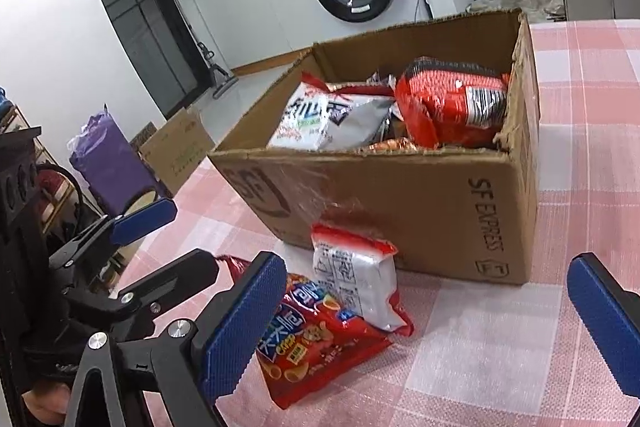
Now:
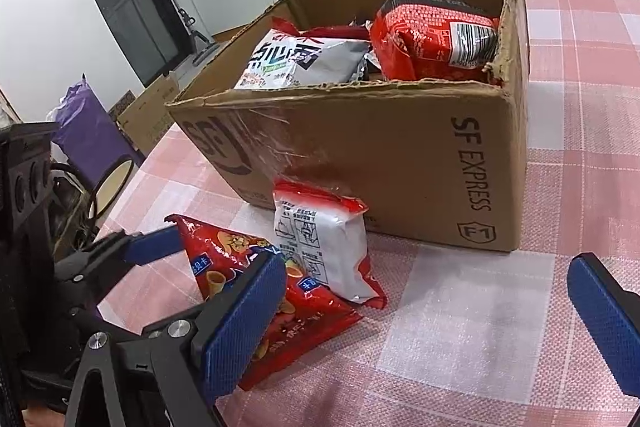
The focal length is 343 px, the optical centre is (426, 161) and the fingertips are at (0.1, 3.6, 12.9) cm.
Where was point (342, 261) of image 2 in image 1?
[376, 295]
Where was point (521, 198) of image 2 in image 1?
[531, 237]
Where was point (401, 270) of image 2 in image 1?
[427, 302]
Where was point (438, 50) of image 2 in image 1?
[456, 114]
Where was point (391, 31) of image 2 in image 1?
[414, 96]
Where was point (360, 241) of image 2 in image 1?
[390, 278]
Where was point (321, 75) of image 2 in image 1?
[352, 131]
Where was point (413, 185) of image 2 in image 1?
[437, 231]
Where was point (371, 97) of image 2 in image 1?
[401, 162]
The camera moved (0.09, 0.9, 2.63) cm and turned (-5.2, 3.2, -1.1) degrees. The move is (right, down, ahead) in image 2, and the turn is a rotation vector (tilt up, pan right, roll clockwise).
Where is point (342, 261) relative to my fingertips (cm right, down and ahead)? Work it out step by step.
Same point in image 1: (376, 295)
Lens distortion: small
Without the rotation = (376, 295) rotated by (5.2, -3.2, 1.1) degrees = (356, 260)
Parallax in x = 356 - 342 = 14 px
Pixels from centre = 356 - 426 = -70 px
Depth = (focal length * move right - pixels from centre * move ahead) / parallax = (343 * 0.09 - (-70) * 2.63) / 14 = (30.87 - (-184.1)) / 14 = 214.97 / 14 = 15.4 cm
Right of the camera ~ -4.0 cm
Down from the camera ~ 4.7 cm
From the fingertips = (right, down, depth) - fingertips = (-4.0, 4.7, 15.4) - (0.1, 3.6, 12.9) = (-4.1, 1.1, 2.5) cm
Would the fingertips close on that exact spot? no
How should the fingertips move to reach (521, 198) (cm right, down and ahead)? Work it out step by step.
Same point in image 1: (531, 237)
Lens distortion: too large to triangulate
Estimated depth ~ 15.4 cm
Right of the camera = (x - centre x) * depth / focal length = (521 - 426) * 15.4 / 343 = 4.3 cm
Down from the camera = (y - centre y) * depth / focal length = (198 - 161) * 15.4 / 343 = 1.7 cm
From the fingertips = (right, down, depth) - fingertips = (4.3, 1.7, 15.4) - (0.1, 3.6, 12.9) = (4.2, -1.9, 2.5) cm
Would the fingertips close on that exact spot? no
